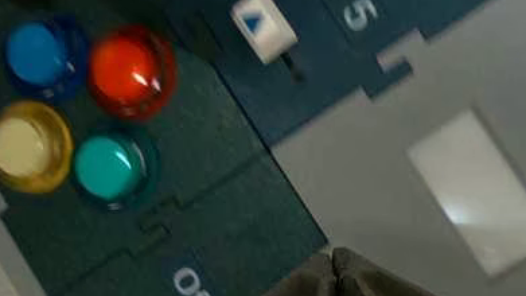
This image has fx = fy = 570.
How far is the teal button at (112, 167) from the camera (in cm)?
20.1
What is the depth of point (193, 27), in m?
0.197
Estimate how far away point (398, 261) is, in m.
0.189
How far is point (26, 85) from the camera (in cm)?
20.6
